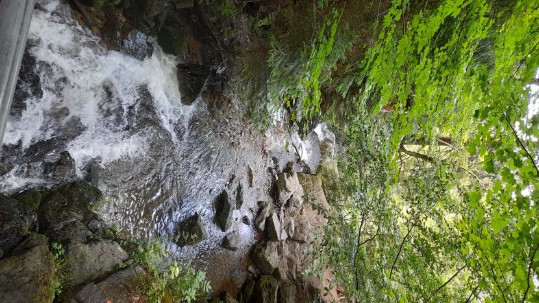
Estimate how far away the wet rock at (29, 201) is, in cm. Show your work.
Opposite edges: (13, 197), (42, 197)
True span: about 35.1 cm
Span in pixels = 42 - 13 = 29 px
Focal length: about 300 px
Depth = focal length * true span / span in pixels = 300 * 35.1 / 29 = 363.1 cm
